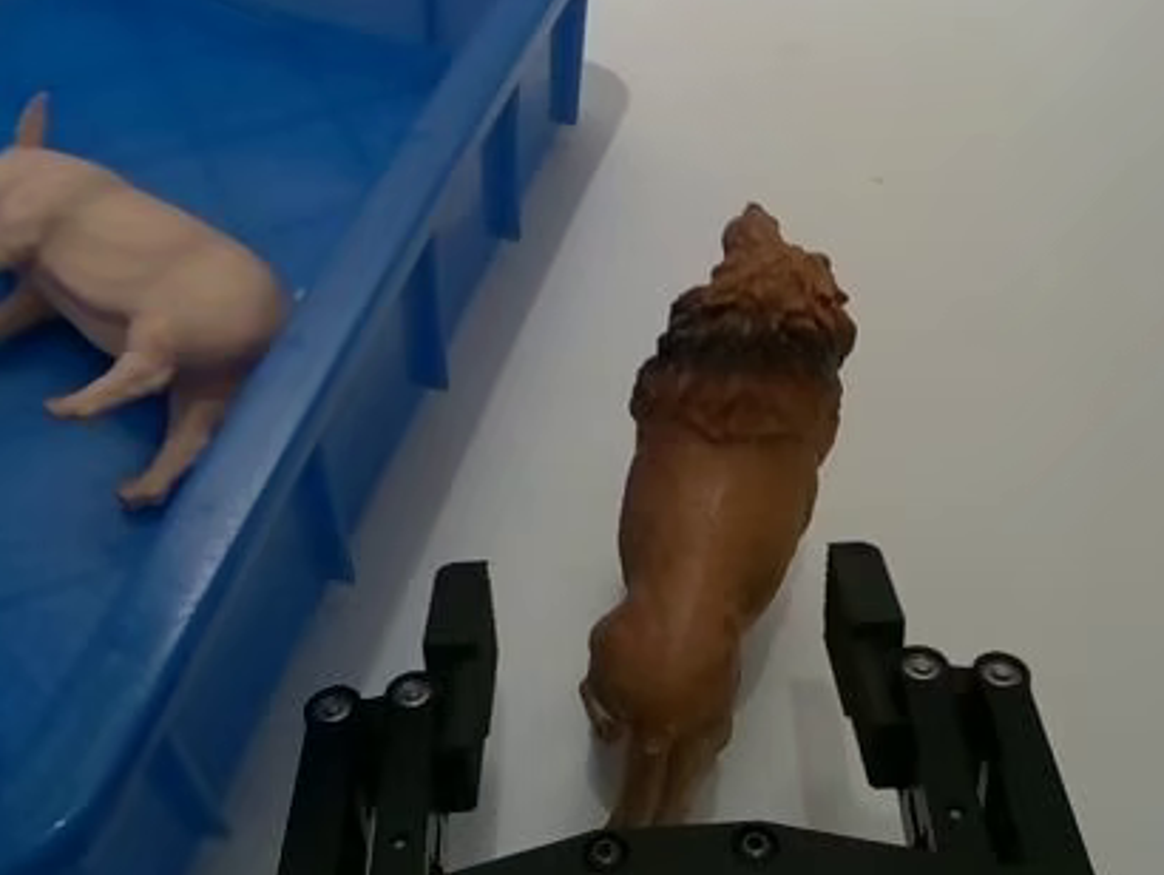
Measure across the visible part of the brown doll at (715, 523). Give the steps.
True span ≈ 2.8 cm
Opposite edges: (622, 495), (796, 547)
Apparent span = √((796 − 622)² + (547 − 495)²) = 182 px
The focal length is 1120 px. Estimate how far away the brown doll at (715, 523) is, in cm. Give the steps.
Distance = focal length × true span / apparent span = 1120 × 2.8 / 182 = 17.2 cm
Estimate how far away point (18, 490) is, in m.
0.210
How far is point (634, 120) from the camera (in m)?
0.306
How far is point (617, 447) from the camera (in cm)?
23.6
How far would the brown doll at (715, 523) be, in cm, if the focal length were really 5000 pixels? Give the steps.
Distance = focal length × true span / apparent span = 5000 × 2.8 / 182 = 76.9 cm
